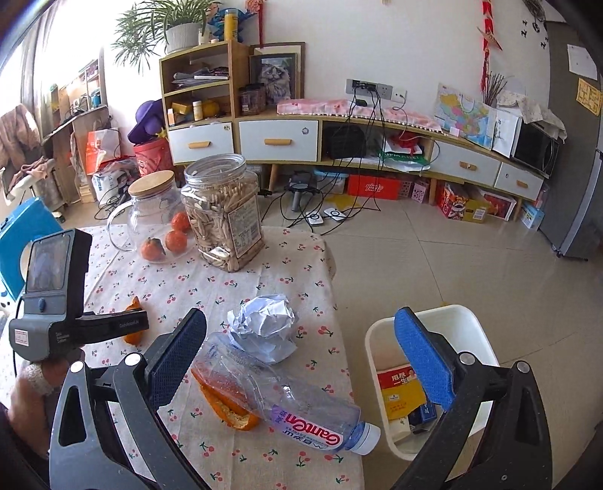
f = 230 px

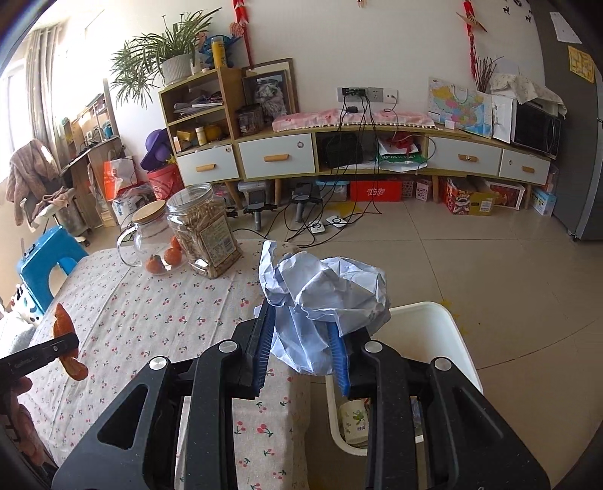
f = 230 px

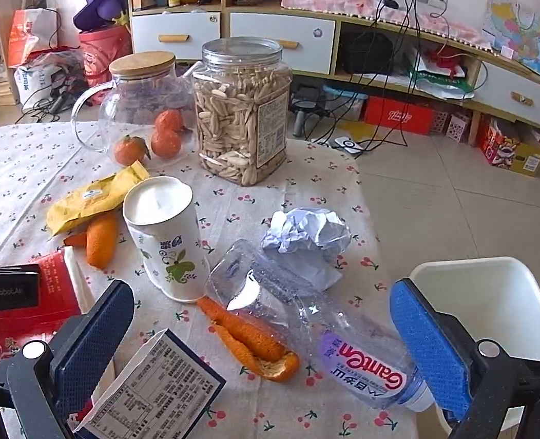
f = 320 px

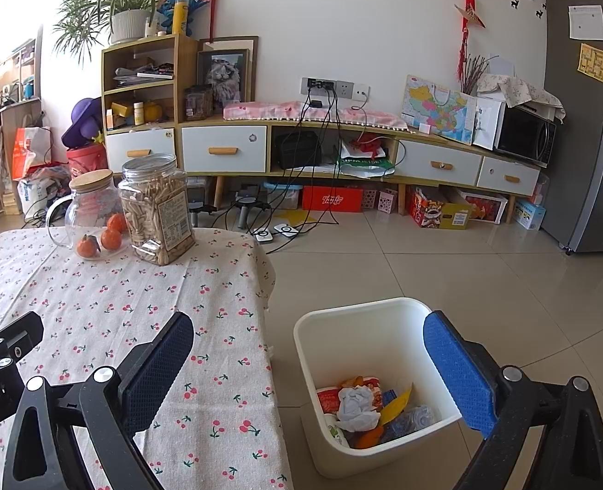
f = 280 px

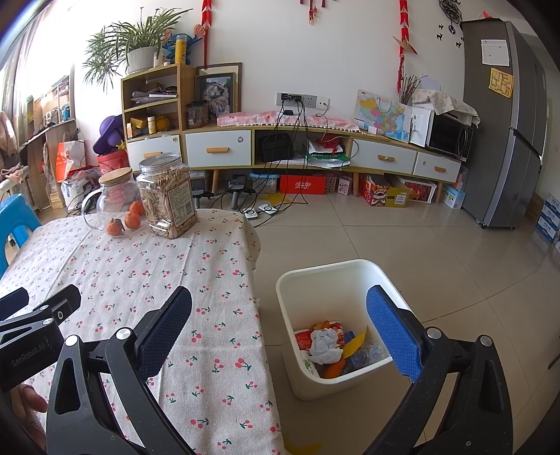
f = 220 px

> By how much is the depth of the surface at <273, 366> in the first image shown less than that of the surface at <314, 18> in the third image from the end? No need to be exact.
66 cm
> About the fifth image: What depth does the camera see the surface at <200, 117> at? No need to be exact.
105 cm
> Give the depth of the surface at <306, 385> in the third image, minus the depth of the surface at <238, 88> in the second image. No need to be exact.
-81 cm
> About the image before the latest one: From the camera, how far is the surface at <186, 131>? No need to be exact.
104 cm
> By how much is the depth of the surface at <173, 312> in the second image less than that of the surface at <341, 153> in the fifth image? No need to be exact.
82 cm
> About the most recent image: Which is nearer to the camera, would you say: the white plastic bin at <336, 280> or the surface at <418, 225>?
the white plastic bin at <336, 280>
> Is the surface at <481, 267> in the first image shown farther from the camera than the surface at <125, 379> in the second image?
yes
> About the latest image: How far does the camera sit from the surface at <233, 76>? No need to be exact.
107 cm
